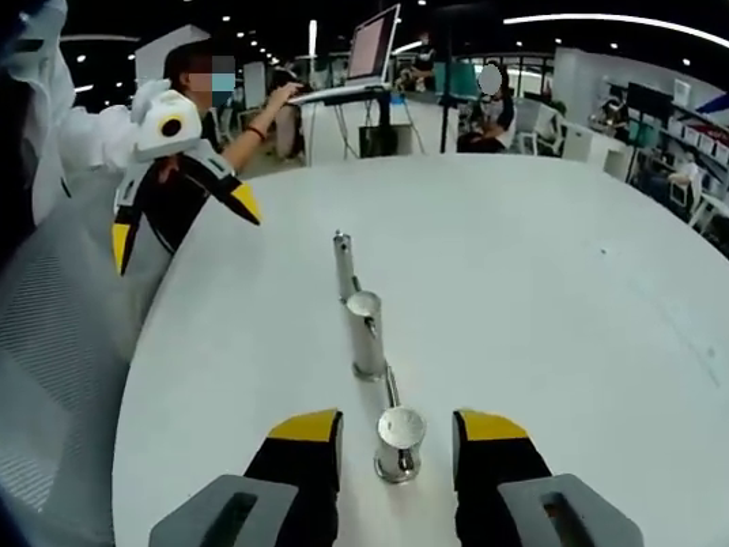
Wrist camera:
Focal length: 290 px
Operator: Which is closer to the camera if you compare the point at [577, 440] and the point at [475, 112]?
Robot: The point at [577, 440].
Operator: What distance is there between the point at [475, 112] and the point at [577, 440], in feet?
Robot: 9.0 feet.
Operator: Give the depth of the point at [467, 427] relative to the camera. [feet]
Robot: 0.3 feet.
Operator: Which lies at a shorter distance from the camera: the point at [600, 106] or the point at [578, 116]?
Robot: The point at [600, 106].
Operator: Which is closer: the point at [336, 242], the point at [580, 101]?
Robot: The point at [336, 242].
Operator: how far away is the point at [580, 101] from the point at [578, 116]
[feet]
Robot: 1.0 feet.
Operator: Can you estimate how far the point at [336, 242] is from the point at [467, 427], in feet?
Robot: 0.5 feet.
